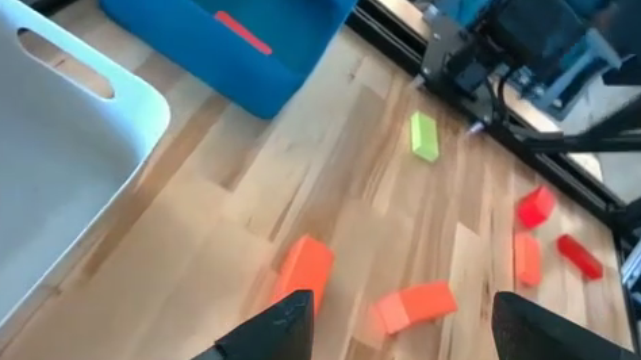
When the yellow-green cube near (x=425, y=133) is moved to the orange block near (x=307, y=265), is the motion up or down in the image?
down
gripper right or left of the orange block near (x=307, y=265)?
right
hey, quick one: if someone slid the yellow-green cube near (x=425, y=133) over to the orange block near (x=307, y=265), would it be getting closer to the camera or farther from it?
closer
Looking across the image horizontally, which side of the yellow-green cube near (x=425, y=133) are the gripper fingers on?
left
